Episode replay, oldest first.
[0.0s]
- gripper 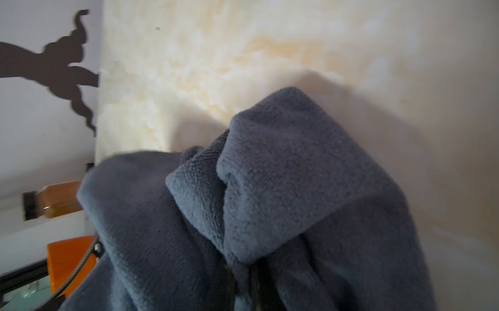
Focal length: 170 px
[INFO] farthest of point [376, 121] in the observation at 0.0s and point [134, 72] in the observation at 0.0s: point [134, 72] in the observation at 0.0s
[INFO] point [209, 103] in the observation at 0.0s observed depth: 141 mm
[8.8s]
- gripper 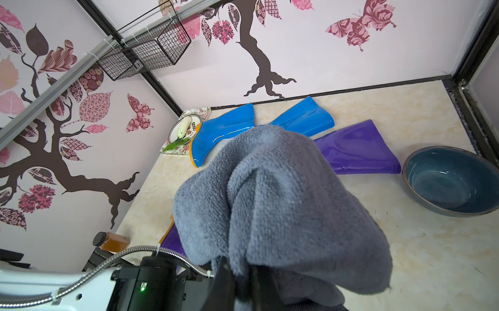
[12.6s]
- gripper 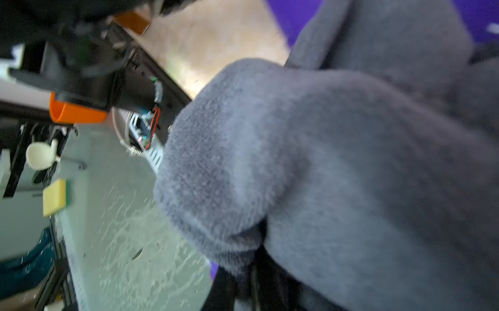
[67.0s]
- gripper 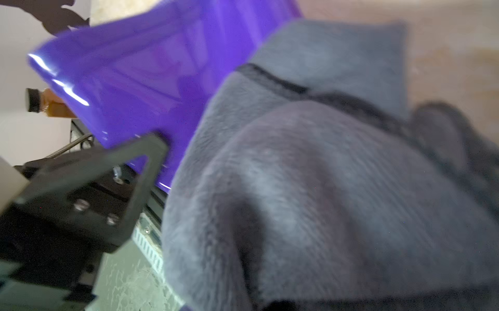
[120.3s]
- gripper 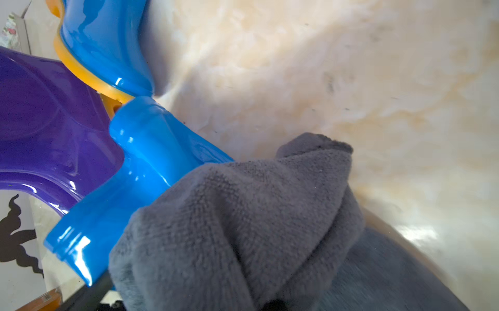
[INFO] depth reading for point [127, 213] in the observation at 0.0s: 93 mm
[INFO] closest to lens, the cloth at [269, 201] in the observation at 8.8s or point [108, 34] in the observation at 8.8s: the cloth at [269, 201] in the observation at 8.8s
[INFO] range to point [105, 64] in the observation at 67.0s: 108 mm
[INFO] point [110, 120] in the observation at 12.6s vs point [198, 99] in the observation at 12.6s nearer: point [198, 99] in the observation at 12.6s
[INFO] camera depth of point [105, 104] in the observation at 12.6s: 226 mm
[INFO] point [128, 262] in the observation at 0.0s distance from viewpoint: 81 mm
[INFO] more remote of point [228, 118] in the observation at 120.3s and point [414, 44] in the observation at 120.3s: point [228, 118] in the observation at 120.3s
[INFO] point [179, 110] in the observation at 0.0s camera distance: 169 mm
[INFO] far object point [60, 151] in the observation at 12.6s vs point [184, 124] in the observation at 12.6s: point [60, 151] in the observation at 12.6s
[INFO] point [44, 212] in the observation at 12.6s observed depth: 549 mm
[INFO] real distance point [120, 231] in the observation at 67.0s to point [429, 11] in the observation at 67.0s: 256 mm
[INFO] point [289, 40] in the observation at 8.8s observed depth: 625 mm
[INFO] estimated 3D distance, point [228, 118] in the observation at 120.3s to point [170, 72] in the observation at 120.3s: 101 mm
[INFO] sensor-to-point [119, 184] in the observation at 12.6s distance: 373 mm
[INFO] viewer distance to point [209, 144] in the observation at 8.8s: 746 mm
